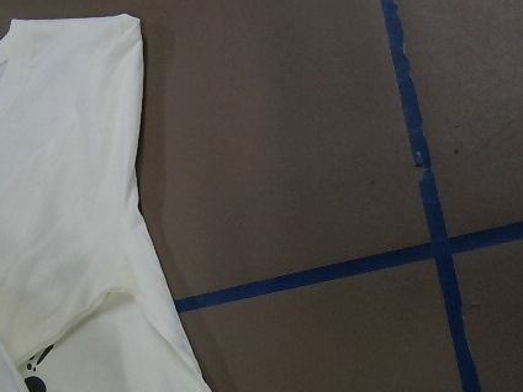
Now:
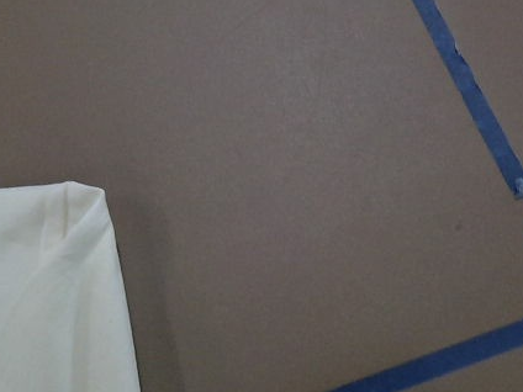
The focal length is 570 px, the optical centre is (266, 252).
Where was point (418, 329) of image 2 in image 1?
[331, 248]
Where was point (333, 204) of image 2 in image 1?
[297, 160]
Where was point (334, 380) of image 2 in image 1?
[276, 272]
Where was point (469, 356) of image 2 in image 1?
[357, 268]
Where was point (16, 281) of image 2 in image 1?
[115, 193]
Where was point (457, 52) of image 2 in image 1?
[403, 51]
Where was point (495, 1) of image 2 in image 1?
[442, 8]
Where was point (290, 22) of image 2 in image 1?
[294, 25]
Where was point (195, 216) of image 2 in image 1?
[215, 161]
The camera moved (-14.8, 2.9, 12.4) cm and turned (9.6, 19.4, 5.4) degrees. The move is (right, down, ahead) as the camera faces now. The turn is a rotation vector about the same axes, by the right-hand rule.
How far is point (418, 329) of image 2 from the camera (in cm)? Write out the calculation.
Same point in image 1: (331, 248)
Lens distortion: small
With the camera's turn undone = (331, 248) rotated by (-9.6, -19.4, -5.4) degrees = (139, 349)
Parallax in x = 139 - 418 = -279 px
Pixels from centre = 139 - 266 = -127 px
Depth = (focal length * move right - pixels from centre * move ahead) / parallax = (570 * (-14.8) - (-127) * 12.4) / (-279) = (-8436 - (-1574.8)) / (-279) = -6861.2 / (-279) = 24.6 cm
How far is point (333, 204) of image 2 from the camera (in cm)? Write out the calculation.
Same point in image 1: (297, 160)
Lens distortion: small
With the camera's turn undone = (297, 160) rotated by (-9.6, -19.4, -5.4) degrees = (96, 262)
Parallax in x = 96 - 333 = -237 px
Pixels from centre = 96 - 266 = -170 px
Depth = (focal length * move right - pixels from centre * move ahead) / parallax = (570 * (-14.8) - (-170) * 12.4) / (-237) = (-8436 - (-2108)) / (-237) = -6328 / (-237) = 26.7 cm
